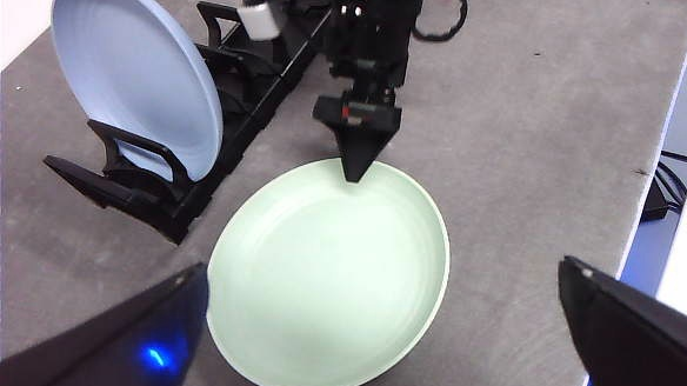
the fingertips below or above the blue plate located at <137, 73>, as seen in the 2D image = Below
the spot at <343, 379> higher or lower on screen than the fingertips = Lower
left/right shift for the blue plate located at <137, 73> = Left: 0.230 m
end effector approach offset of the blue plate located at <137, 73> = 0.381 m
